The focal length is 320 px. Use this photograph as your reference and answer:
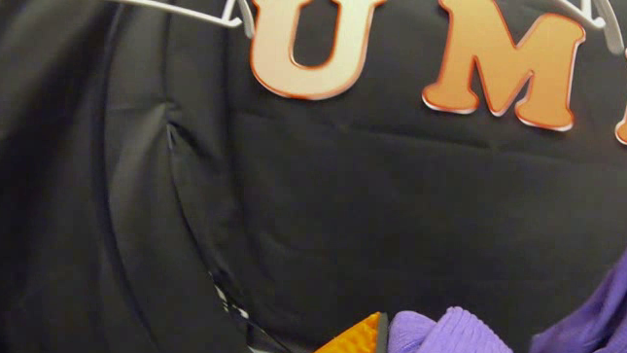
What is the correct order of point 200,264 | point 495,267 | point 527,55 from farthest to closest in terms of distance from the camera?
1. point 200,264
2. point 495,267
3. point 527,55

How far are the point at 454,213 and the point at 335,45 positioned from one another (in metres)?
0.512

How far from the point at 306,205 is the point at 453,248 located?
1.222 ft

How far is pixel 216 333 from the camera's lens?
2.560 ft

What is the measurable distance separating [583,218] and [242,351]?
1076mm

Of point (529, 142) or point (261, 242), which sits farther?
point (261, 242)

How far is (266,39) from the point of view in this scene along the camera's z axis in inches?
27.45

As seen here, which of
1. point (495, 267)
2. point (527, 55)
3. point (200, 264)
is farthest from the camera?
point (200, 264)

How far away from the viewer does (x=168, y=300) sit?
699 mm

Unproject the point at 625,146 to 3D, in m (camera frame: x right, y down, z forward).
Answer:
(0.741, -0.081, 0.464)

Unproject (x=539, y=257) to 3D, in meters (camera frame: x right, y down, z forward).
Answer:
(0.545, 0.241, 0.596)

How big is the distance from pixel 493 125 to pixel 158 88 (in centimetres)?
82.7

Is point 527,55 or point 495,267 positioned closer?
point 527,55

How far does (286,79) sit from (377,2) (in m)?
0.290

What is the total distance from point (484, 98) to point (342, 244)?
0.511 meters

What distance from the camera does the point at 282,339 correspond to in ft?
2.882

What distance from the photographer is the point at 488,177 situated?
0.599 m

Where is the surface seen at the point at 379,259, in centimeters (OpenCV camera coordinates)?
(15.5, 23.3, 72.9)

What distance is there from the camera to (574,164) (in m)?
0.525

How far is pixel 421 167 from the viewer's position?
0.643 meters

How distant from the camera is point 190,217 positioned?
0.845 metres

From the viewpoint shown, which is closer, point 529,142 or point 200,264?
point 529,142

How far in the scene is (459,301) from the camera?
0.692 metres
